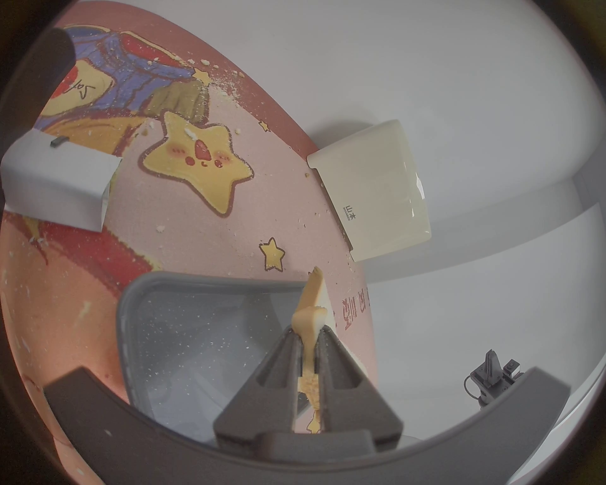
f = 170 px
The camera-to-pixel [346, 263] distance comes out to 11.9 inches.
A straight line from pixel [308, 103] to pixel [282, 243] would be 8.5 inches long.
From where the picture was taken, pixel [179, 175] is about 3.4 inches away.
